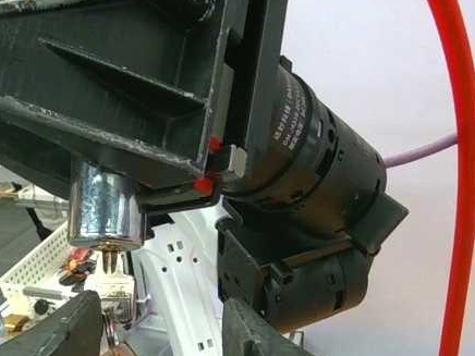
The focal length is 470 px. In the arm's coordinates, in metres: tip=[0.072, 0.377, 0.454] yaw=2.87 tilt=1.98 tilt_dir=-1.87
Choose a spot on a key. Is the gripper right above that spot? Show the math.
Key: at (108, 281)
Going straight down, the gripper lands at: (160, 301)
Error right in the image ≈ -0.015 m
Error up in the image ≈ 0.001 m
Image right, in the arm's axes = (cos(yaw), sin(yaw)) = (cos(2.87), sin(2.87)) = (-0.963, 0.268)
Image up, in the arm's axes = (-sin(yaw), cos(yaw)) = (-0.268, -0.963)
Move = error right · image right + error up · image up = -0.015 · (-0.963, 0.268) + 0.001 · (-0.268, -0.963) = (0.014, -0.005) m
Goal = tip + move = (0.072, 0.377) + (0.014, -0.005) = (0.086, 0.372) m
Length of the move = √(0.014² + (-0.005)²) = 0.015 m
Lined up (within 0.02 m)? 0.015 < 0.02, so yes
